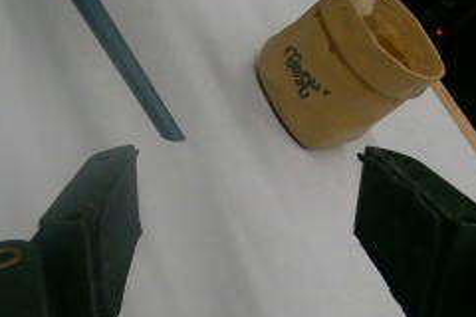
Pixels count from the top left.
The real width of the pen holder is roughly 0.100 m.
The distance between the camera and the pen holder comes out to 0.225 m.
